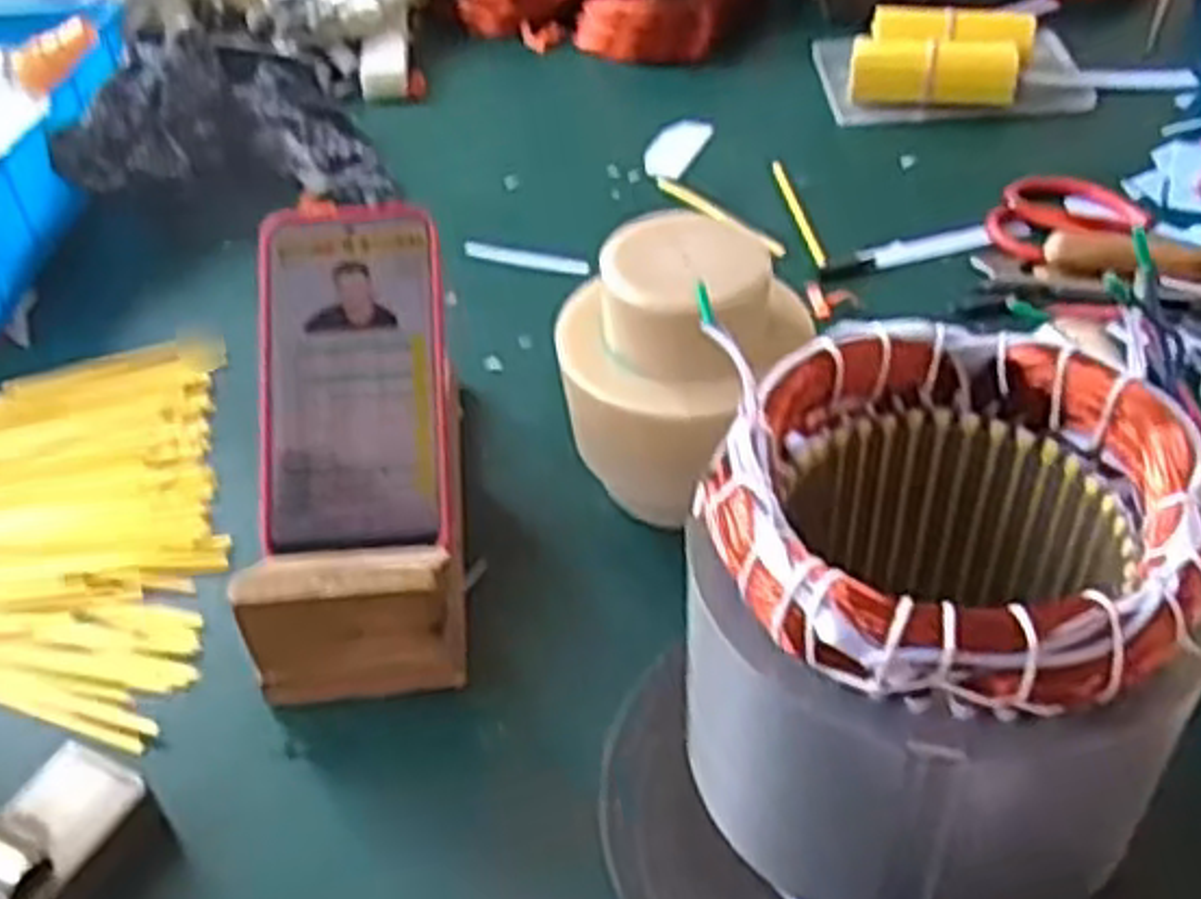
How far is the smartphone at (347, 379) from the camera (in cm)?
55.4
